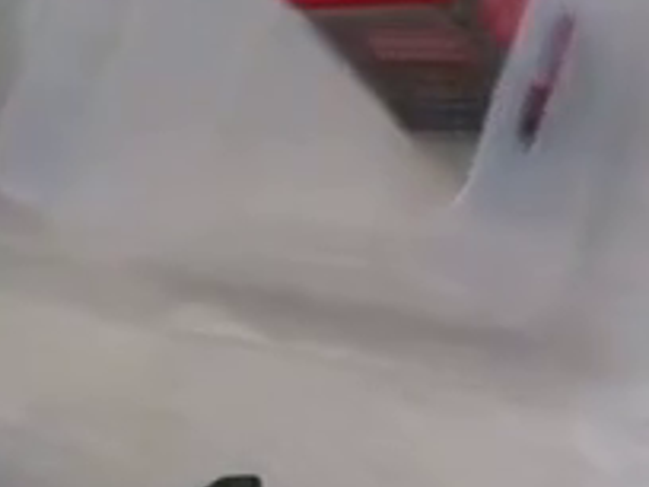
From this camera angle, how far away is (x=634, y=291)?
1.007 feet

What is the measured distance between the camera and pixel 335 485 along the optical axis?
0.336 meters

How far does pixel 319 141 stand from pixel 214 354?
92mm

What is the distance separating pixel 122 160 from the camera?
0.469 meters

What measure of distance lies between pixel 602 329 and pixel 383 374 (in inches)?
3.02

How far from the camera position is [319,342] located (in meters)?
0.365

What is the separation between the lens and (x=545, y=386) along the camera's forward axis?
0.310 metres

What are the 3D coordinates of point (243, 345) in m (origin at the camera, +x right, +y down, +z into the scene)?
(-0.029, 0.038, 0.384)

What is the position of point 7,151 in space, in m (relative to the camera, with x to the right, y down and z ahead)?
(-0.151, -0.043, 0.518)

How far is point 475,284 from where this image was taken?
0.340m

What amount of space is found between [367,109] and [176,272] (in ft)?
0.328

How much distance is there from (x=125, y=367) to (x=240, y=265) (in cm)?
6.2

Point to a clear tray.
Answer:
(170, 116)

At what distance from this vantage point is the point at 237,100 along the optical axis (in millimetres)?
445

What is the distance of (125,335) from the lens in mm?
421
